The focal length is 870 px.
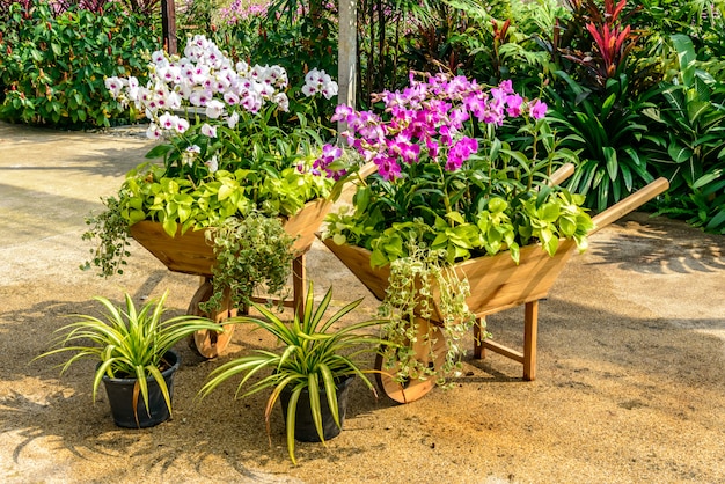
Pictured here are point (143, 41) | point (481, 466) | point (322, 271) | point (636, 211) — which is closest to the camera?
point (481, 466)

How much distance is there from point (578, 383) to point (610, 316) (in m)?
0.77

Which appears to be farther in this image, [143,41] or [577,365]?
[143,41]

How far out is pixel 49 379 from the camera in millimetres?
3240

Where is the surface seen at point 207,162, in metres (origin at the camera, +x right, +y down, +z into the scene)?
(-0.56, -0.29, 3.14)

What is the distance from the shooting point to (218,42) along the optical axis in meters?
9.23

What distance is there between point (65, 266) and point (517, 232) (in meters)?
2.61

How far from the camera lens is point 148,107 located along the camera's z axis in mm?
3006

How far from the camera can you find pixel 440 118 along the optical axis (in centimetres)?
267

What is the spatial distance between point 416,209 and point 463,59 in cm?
362

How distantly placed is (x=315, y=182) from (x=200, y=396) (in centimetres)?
90

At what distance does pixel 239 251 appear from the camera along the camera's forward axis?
2.99m

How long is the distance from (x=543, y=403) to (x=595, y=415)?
7.2 inches

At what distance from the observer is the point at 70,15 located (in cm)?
846

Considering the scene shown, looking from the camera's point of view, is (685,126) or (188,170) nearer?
(188,170)

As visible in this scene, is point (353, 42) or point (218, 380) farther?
point (353, 42)

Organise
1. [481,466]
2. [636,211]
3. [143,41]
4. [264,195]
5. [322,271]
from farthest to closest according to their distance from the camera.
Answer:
[143,41] → [636,211] → [322,271] → [264,195] → [481,466]

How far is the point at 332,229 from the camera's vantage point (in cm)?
300

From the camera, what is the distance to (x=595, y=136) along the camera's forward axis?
545cm

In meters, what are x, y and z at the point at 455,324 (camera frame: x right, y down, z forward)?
(0.29, 0.26, 2.74)

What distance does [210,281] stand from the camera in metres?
3.31

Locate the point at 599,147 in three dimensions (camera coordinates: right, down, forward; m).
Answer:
(1.49, -0.59, 5.48)

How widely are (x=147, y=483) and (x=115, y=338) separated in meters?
0.53
